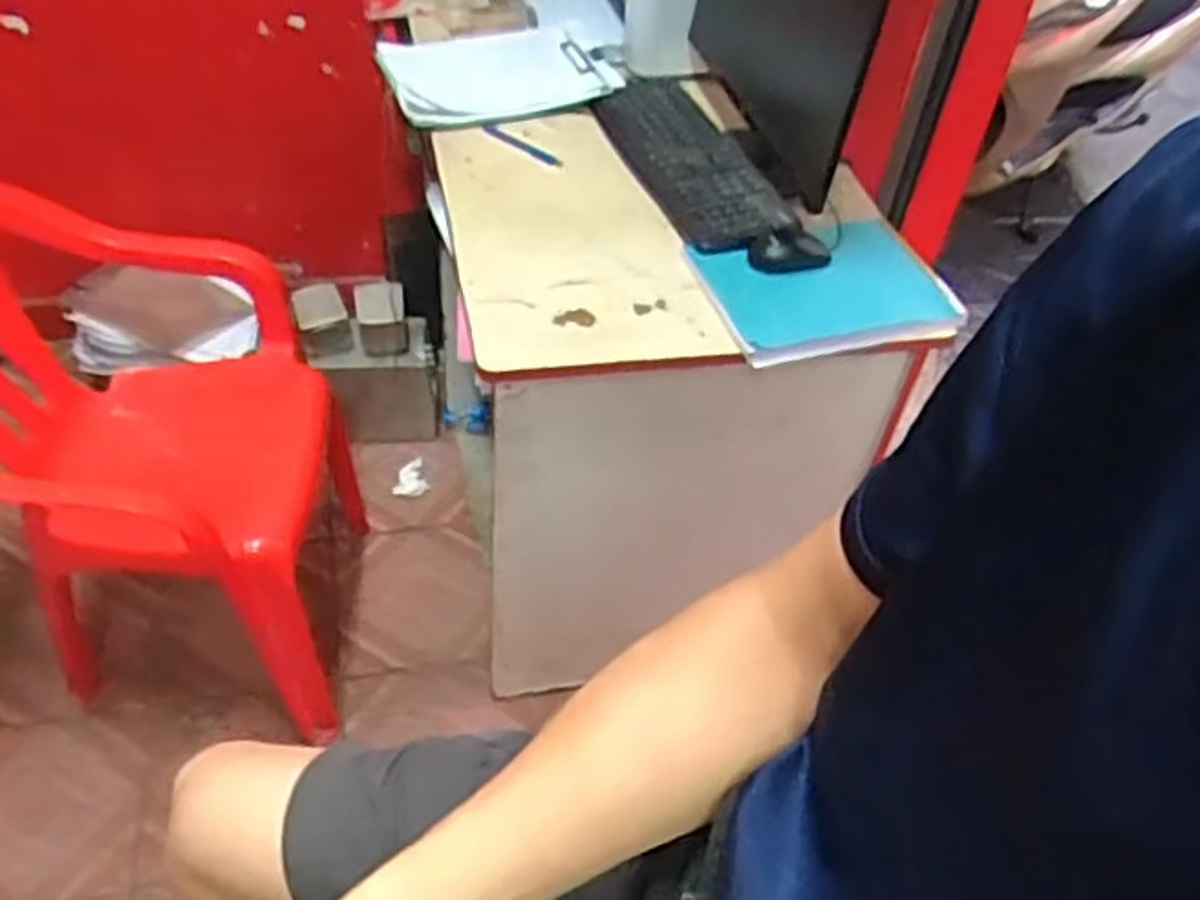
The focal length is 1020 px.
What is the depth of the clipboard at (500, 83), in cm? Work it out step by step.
Endpoints: (390, 90), (615, 68)
Real size ~ 35.6 cm
Size in pixels = sqrt((615 - 390)**2 + (90 - 68)**2) = 226 px
Distance from the camera = focal length * real size / size in pixels = 1020 * 35.6 / 226 = 160.7 cm
